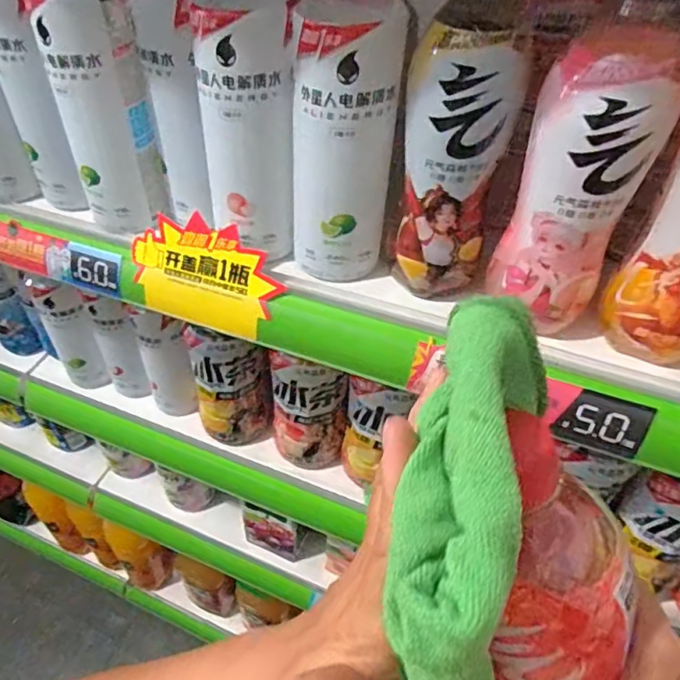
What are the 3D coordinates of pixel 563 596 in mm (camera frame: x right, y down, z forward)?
(68, 79, 175)

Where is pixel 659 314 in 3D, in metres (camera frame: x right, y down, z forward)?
(0.189, -0.014, 0.348)

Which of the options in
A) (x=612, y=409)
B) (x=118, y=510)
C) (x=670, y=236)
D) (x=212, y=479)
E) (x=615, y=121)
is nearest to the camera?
(x=615, y=121)

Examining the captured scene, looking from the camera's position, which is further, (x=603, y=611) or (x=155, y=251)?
(x=155, y=251)

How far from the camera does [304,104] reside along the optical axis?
1.134 ft

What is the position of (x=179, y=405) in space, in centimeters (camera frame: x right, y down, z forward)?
(-20.2, 8.2, 67.2)

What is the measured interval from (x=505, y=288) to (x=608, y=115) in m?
0.117

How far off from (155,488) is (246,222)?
773mm

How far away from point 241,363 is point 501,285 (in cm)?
30.4

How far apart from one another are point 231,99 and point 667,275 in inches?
11.12

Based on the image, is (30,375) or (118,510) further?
(118,510)

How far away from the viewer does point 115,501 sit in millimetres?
1002

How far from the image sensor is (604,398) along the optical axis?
36.8cm

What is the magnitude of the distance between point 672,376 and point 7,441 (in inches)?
47.68

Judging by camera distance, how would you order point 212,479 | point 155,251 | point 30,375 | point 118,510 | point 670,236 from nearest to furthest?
1. point 670,236
2. point 155,251
3. point 30,375
4. point 212,479
5. point 118,510

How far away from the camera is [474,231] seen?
1.261 feet

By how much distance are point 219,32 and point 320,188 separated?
0.111 meters

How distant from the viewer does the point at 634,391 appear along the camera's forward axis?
1.195 feet

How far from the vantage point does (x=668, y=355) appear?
1.197 feet

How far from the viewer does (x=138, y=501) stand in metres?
1.029

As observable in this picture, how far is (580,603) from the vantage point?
6.90 inches

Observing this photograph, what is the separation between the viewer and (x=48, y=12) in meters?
0.358

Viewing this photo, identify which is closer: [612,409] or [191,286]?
[612,409]
